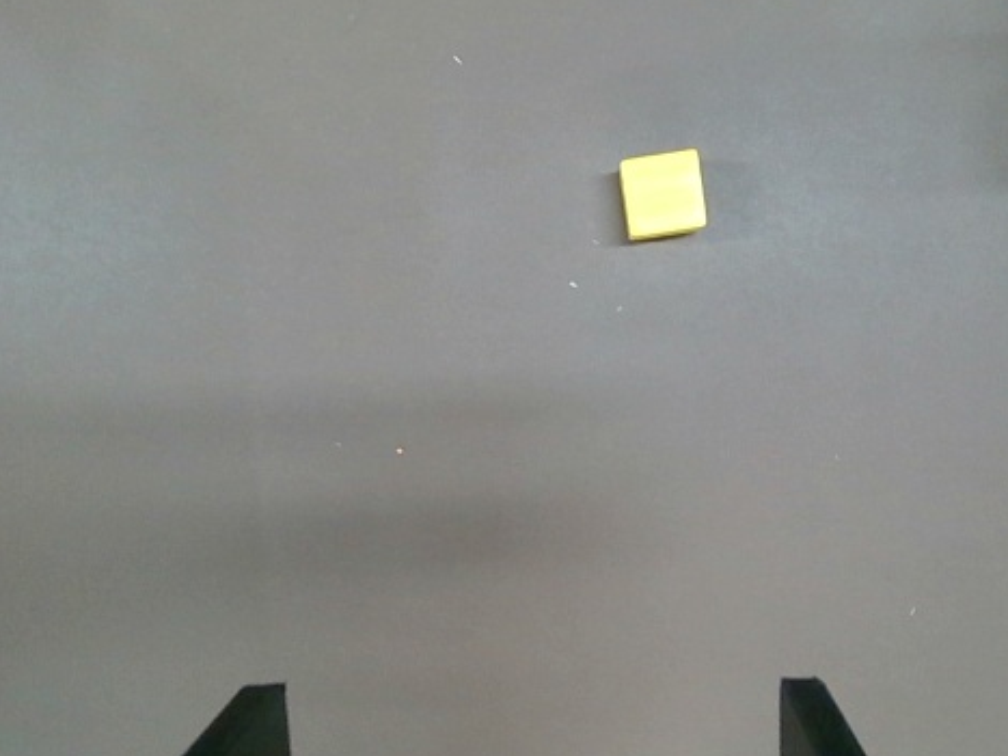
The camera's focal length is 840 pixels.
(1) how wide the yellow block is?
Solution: 0.049 m
